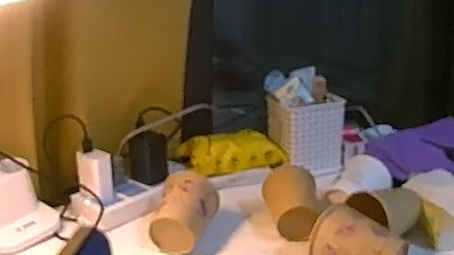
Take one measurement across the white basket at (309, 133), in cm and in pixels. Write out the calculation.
Physical size ~ 11.3 cm
Opposite edges: (270, 135), (342, 132)
Size in the image = sqrt((342 - 270)**2 + (135 - 132)**2) = 72 px
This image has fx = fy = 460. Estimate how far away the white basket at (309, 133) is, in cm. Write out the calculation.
Depth = focal length * physical size / size in the image = 460 * 11.3 / 72 = 72.2 cm
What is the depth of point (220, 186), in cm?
65.1
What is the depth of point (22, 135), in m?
0.499
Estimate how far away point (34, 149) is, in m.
0.514
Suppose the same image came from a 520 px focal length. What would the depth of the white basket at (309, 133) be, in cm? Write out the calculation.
Depth = focal length * physical size / size in the image = 520 * 11.3 / 72 = 81.6 cm
